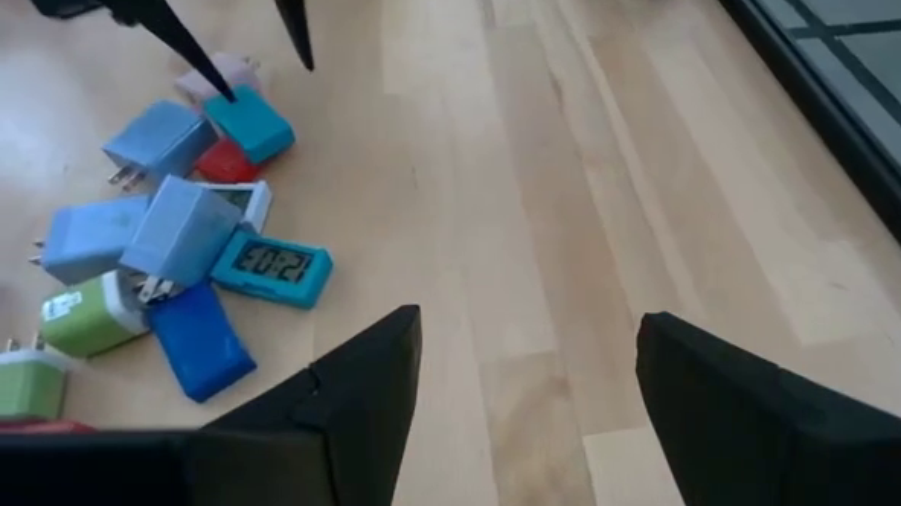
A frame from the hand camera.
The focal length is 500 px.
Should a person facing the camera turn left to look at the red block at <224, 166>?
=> no
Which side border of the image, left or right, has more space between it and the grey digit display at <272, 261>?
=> right
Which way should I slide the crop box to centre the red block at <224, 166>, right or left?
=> left
